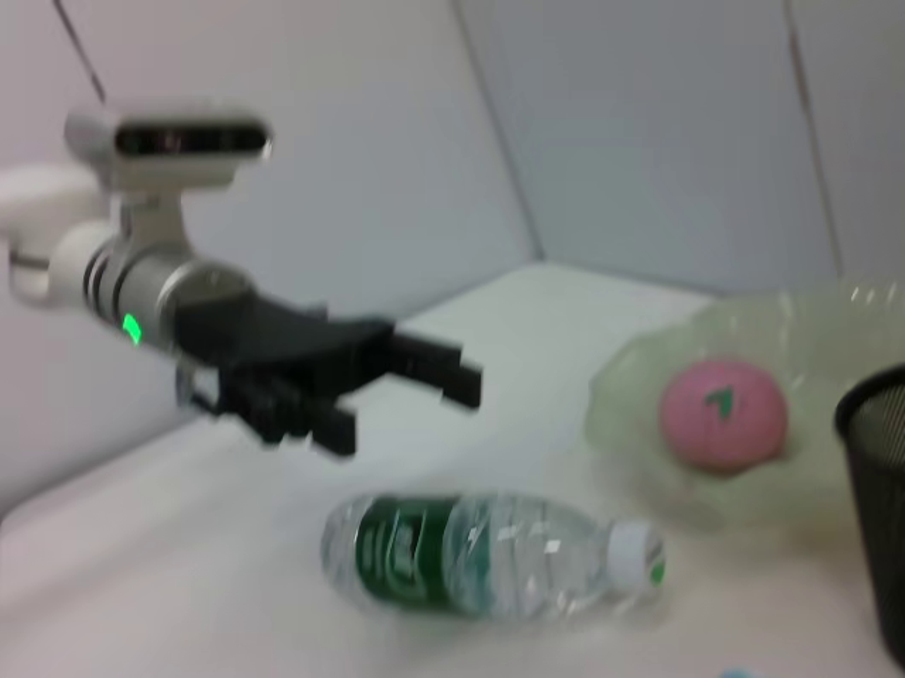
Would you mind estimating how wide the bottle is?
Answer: My estimate is 5.9 centimetres.
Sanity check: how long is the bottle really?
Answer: Approximately 17.8 centimetres.
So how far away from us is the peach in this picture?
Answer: Looks like 45.3 centimetres.
